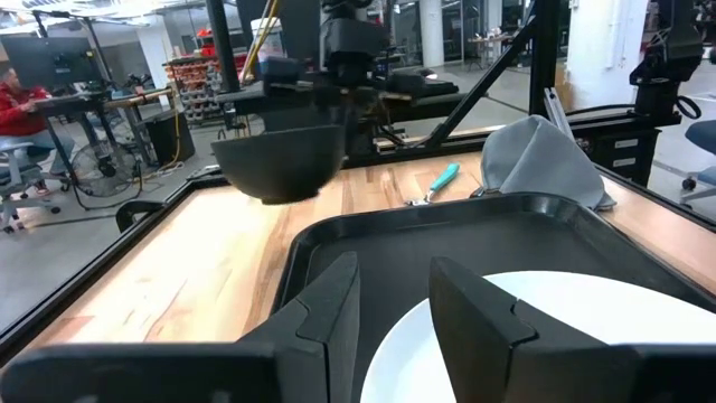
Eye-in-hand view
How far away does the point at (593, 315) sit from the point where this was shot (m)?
0.29 metres
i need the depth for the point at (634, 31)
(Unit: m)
3.22 metres
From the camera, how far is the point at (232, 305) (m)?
0.41 metres
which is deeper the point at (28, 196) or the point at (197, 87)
the point at (197, 87)
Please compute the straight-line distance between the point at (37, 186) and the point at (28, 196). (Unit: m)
0.13 metres
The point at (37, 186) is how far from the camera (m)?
3.60 metres
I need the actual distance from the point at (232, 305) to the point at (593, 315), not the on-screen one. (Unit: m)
0.36 metres
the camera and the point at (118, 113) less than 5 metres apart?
yes
